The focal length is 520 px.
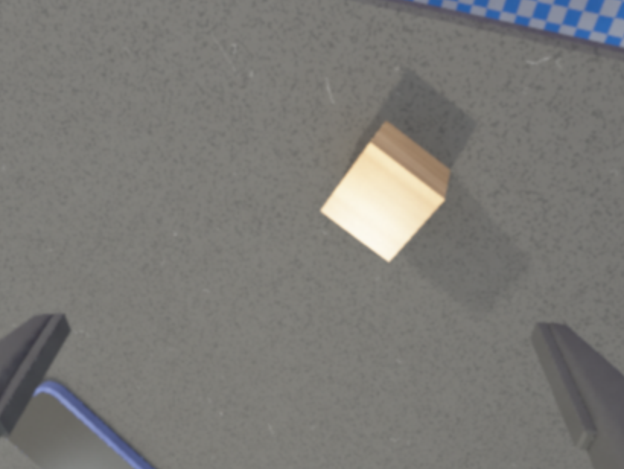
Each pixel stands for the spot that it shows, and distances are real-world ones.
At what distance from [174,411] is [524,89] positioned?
0.24 metres

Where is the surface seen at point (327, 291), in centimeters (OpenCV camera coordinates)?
(0.7, 2.5, 22.1)

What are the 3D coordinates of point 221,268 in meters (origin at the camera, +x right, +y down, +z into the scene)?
(-0.041, 0.016, 0.233)

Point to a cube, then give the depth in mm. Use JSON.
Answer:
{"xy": [388, 192], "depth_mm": 164}

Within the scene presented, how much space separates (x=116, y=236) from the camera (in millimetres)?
243

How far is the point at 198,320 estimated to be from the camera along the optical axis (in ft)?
0.82

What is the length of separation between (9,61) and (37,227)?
0.08 metres

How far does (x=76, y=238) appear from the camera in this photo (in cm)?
25.0

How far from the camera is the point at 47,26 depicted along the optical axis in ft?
0.68

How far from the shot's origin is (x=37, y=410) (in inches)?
12.17

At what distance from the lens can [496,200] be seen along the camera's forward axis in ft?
0.60

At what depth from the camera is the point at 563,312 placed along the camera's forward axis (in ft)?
0.64

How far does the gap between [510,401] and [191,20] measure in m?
0.20

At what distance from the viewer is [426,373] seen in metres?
0.23
